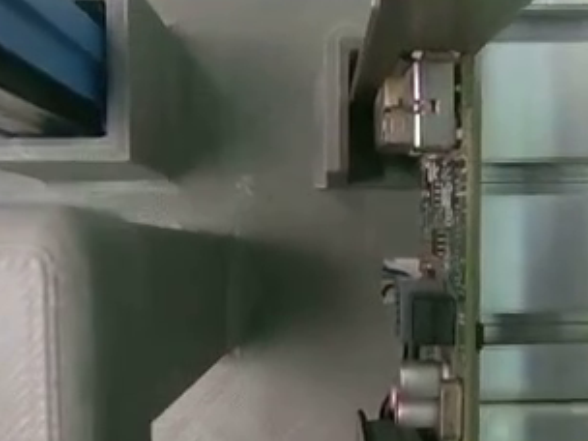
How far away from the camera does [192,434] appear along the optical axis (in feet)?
0.64

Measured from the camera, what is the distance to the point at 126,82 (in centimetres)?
16.0

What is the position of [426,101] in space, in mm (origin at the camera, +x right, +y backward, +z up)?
(20, -116, 18)

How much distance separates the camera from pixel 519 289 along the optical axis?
19.8 centimetres

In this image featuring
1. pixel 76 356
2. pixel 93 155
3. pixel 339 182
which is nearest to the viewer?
pixel 76 356

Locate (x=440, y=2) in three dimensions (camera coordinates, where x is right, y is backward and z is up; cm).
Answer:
(1.7, -8.7, 2.4)

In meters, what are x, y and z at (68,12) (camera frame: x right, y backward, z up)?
(-0.040, -0.144, 0.037)

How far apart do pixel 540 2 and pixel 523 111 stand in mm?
28

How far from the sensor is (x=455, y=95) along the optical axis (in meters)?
0.12

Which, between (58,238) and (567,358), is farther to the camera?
(567,358)

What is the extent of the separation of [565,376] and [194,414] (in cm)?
9.9

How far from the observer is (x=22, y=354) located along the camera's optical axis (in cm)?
5.6

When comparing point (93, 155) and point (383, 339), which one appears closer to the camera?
point (93, 155)

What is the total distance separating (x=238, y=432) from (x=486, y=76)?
4.45 inches

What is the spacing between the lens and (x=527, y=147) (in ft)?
0.65

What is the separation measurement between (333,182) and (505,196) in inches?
1.99

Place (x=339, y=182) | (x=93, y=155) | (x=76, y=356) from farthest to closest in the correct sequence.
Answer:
1. (x=339, y=182)
2. (x=93, y=155)
3. (x=76, y=356)

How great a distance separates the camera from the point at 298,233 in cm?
19.6

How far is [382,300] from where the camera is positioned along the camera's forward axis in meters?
0.19

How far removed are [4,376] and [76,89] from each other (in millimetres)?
101

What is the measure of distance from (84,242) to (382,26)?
54 millimetres

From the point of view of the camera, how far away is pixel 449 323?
0.12m

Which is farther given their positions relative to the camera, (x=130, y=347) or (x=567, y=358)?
(x=567, y=358)
